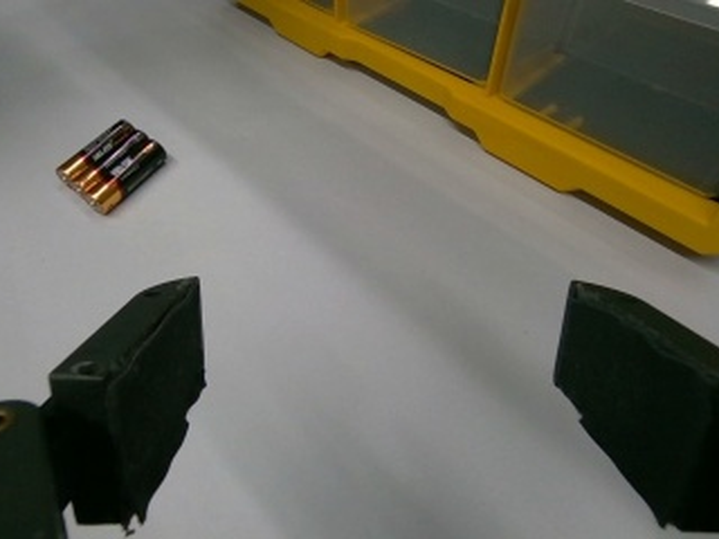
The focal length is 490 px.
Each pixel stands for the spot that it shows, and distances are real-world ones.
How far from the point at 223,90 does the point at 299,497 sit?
0.257 metres

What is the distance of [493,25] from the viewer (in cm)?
24.6

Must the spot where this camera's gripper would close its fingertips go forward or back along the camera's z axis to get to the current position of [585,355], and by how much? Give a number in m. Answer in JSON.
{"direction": "back", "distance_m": 0.020}

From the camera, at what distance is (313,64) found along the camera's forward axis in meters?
0.333

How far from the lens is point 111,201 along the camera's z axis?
24.6 cm

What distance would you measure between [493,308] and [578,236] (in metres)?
0.061

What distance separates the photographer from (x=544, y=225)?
0.240 metres

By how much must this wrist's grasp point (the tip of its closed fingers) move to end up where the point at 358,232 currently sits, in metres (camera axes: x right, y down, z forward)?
(-0.003, -0.027, 0.127)

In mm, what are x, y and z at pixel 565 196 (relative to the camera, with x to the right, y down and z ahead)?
(103, -37, 252)

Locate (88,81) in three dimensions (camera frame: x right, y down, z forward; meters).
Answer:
(-0.189, -0.131, 0.328)

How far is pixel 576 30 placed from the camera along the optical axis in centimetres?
21.9

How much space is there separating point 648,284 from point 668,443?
0.543ft

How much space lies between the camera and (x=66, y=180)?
0.829ft

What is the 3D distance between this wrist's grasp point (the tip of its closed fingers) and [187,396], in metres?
0.045

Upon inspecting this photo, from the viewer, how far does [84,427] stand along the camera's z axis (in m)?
0.063

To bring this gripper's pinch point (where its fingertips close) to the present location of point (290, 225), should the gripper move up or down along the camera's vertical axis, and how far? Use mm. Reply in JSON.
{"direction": "up", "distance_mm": 31}

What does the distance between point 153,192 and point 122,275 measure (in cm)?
5.7

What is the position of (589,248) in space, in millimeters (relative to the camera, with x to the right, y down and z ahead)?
(106, -10, 232)

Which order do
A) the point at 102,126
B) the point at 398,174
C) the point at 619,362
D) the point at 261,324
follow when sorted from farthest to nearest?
the point at 102,126, the point at 398,174, the point at 261,324, the point at 619,362

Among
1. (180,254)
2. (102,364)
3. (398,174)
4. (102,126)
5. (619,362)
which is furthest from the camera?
(102,126)

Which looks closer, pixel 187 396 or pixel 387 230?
pixel 187 396

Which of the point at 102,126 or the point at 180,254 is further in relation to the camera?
the point at 102,126

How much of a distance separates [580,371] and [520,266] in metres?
0.137

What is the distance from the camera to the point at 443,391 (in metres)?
0.189

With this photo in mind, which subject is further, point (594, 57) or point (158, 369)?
point (594, 57)

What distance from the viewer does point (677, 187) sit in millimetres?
223

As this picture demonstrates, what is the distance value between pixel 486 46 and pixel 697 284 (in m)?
0.151
